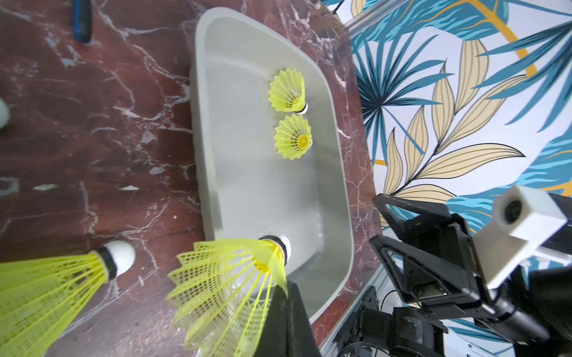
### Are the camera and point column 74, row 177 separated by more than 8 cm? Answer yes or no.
Yes.

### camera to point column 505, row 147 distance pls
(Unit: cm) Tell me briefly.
Its depth is about 49.2 cm.

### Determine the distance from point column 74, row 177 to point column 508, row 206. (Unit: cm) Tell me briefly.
Around 36.0 cm, point to point.

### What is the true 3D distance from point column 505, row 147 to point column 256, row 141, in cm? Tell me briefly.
~61.7 cm

